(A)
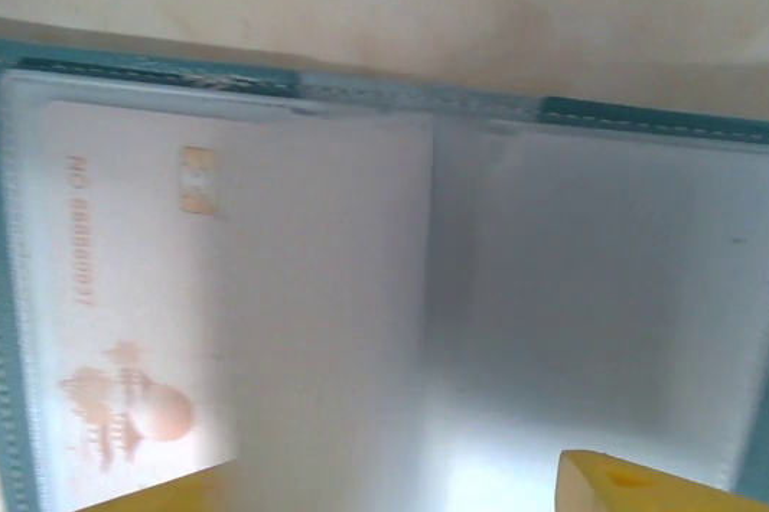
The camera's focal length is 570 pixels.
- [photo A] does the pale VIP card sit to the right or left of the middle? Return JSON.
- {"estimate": "left"}
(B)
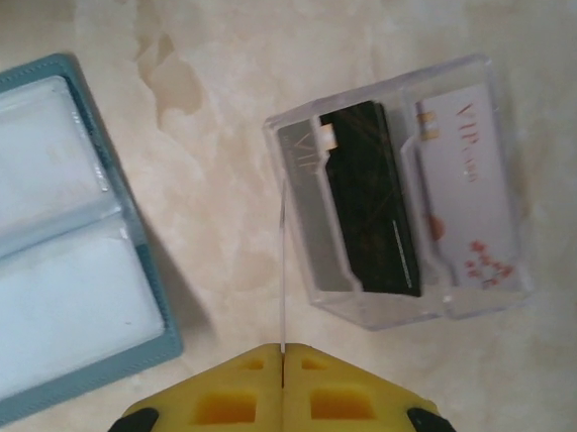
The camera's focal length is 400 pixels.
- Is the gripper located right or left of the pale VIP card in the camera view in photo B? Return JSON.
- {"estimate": "left"}
